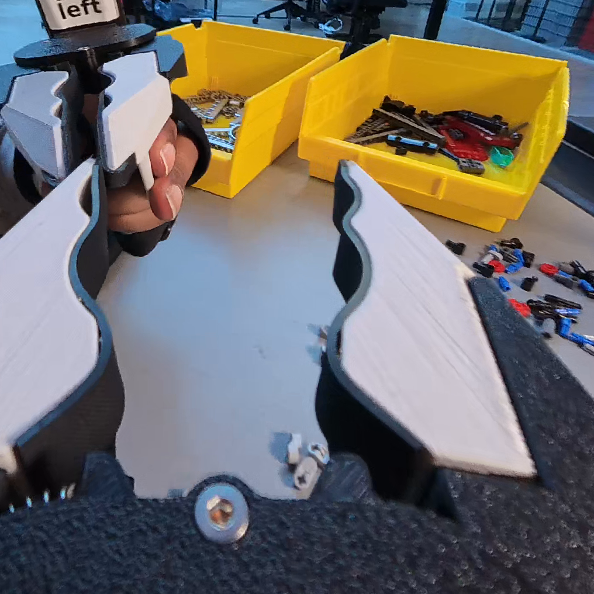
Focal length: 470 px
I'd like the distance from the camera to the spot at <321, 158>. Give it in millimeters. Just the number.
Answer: 462
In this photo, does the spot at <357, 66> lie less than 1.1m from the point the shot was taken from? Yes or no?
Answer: yes
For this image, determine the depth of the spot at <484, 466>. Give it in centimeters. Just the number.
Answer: 7.0
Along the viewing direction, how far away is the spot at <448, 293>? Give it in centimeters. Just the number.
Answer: 9.4
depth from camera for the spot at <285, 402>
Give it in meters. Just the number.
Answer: 0.285
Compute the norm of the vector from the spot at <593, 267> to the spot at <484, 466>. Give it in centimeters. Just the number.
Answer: 42.7
